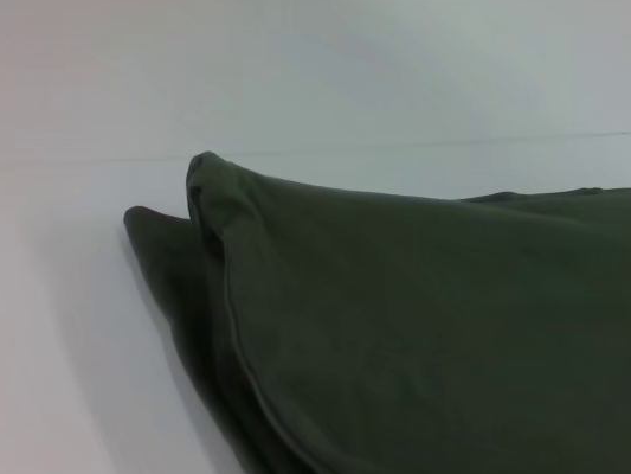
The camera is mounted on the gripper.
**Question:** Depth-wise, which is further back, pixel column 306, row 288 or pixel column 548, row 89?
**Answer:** Pixel column 548, row 89 is more distant.

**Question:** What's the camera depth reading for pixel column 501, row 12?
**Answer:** I'd estimate 68.5 cm.

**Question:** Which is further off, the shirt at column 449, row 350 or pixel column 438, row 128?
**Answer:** pixel column 438, row 128

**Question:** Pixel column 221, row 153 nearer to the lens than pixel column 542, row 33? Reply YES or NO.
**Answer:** YES.

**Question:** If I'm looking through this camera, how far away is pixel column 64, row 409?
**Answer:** Depth: 23.9 cm.

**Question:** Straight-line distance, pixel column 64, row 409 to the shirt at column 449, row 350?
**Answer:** Looks like 15.1 cm.

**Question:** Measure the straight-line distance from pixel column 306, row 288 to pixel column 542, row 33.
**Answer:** Roughly 46.3 cm.

